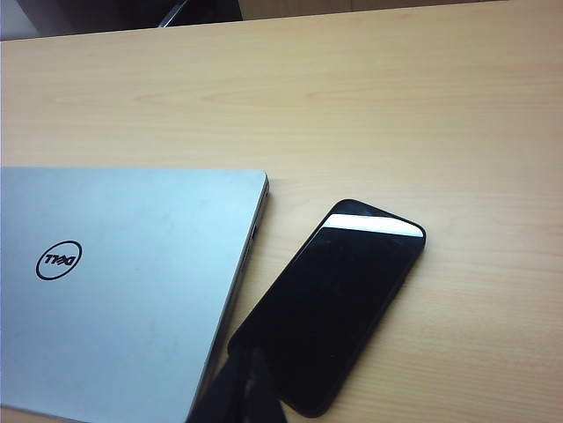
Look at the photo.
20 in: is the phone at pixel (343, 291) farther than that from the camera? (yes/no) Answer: No
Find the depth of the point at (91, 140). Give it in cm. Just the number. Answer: 49.7
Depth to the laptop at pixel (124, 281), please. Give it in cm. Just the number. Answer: 31.7
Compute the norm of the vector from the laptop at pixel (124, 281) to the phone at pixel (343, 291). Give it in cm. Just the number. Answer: 17.2
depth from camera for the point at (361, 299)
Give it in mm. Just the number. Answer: 282
